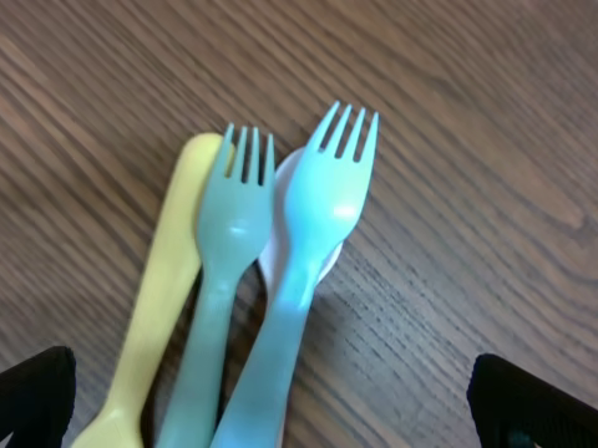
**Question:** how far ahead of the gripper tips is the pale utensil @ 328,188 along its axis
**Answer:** 5.6 cm more.

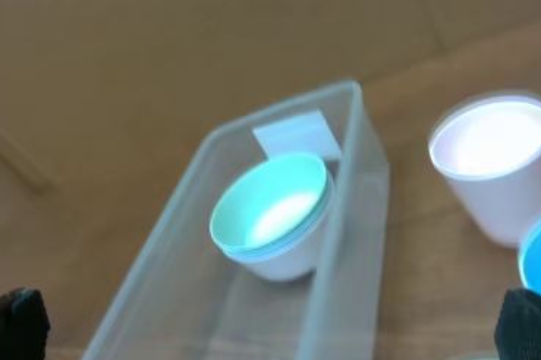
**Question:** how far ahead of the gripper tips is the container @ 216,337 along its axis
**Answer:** 24.3 cm more.

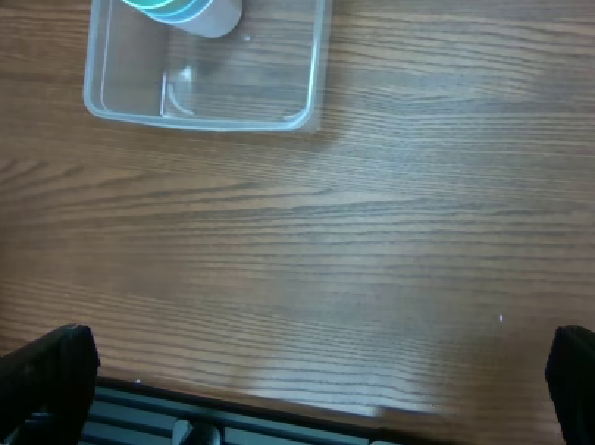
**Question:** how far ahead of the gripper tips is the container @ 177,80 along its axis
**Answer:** 38.8 cm more.

